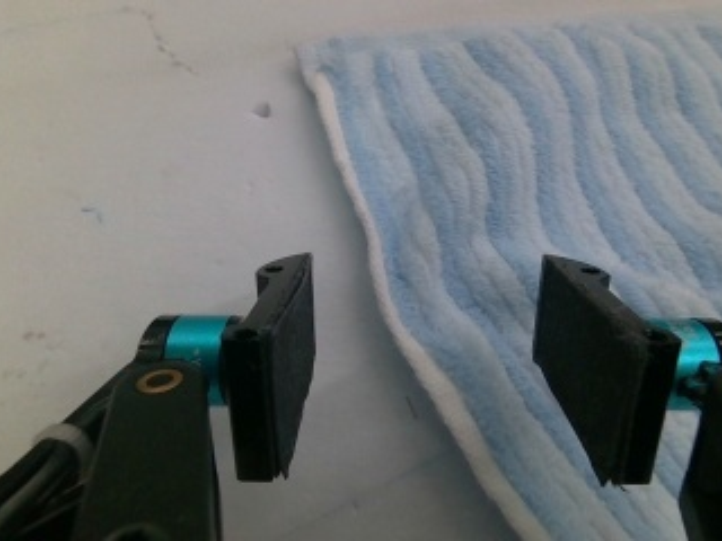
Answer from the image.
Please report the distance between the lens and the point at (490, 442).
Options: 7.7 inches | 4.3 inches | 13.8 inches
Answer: 4.3 inches
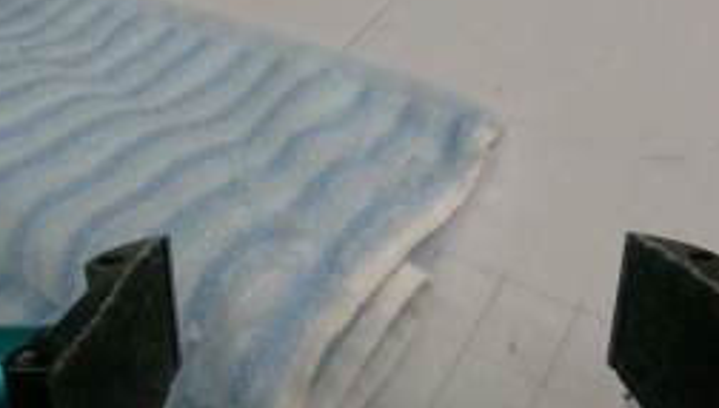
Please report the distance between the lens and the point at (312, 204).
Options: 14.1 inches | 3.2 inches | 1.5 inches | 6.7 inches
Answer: 6.7 inches
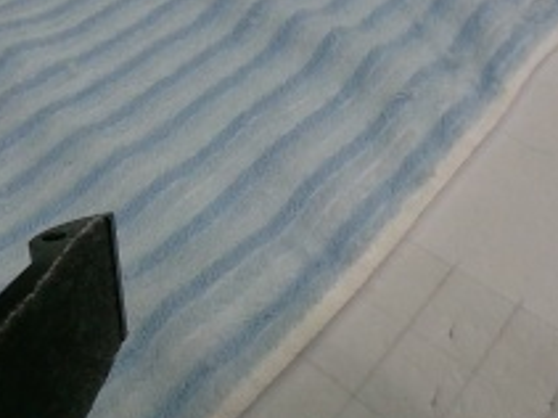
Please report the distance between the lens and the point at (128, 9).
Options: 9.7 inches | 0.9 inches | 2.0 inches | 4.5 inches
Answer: 9.7 inches
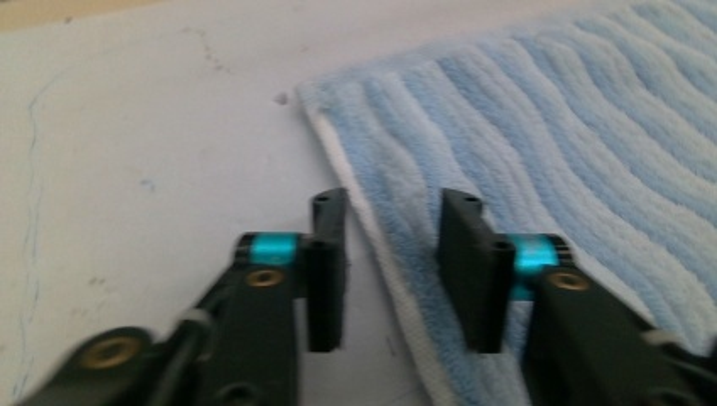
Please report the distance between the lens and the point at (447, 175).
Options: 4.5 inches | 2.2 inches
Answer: 4.5 inches
